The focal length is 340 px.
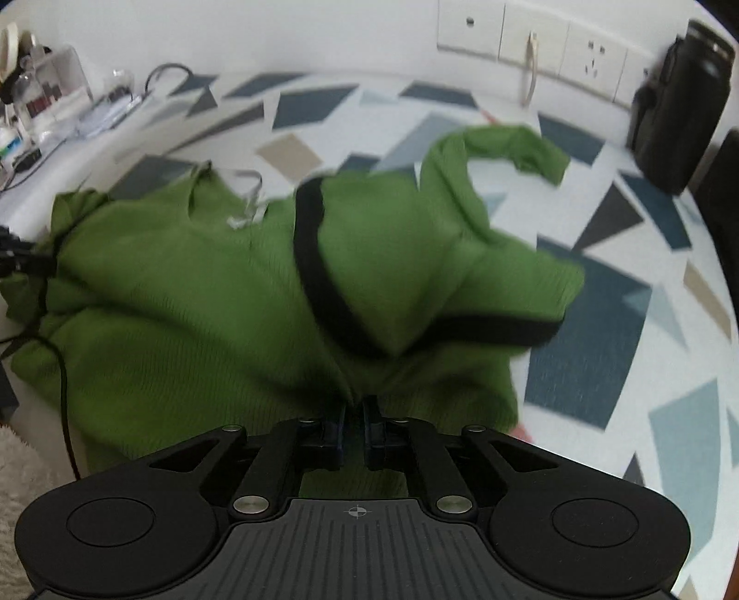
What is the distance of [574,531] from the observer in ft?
0.134

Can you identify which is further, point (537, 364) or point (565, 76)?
point (565, 76)

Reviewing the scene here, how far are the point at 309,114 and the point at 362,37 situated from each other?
0.598 feet

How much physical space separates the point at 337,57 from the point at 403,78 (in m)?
0.110

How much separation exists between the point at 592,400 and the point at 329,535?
0.639ft

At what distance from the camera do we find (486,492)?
64 millimetres

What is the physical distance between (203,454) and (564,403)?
0.189 meters

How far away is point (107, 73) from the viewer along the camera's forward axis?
0.475 metres

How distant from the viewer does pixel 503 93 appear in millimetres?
373

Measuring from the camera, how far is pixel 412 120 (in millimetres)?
335

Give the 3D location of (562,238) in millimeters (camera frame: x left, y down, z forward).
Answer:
(-167, -64, 237)

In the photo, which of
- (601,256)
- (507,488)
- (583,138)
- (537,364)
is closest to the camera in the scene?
(507,488)

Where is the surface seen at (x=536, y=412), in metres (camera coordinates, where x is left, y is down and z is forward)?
(-0.103, 0.054, 0.171)

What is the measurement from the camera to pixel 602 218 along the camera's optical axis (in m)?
0.251

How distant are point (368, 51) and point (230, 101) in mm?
216

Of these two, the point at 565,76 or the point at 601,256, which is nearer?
the point at 601,256

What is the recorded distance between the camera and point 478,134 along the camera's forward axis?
27.7 centimetres

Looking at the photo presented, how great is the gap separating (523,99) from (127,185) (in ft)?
1.709

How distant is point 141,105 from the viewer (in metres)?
0.482

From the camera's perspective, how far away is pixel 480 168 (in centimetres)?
28.3

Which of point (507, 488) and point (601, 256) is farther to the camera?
point (601, 256)

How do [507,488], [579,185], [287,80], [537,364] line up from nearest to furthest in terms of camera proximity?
1. [507,488]
2. [537,364]
3. [579,185]
4. [287,80]

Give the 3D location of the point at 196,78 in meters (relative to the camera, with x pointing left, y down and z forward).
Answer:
(0.312, -0.473, 0.504)
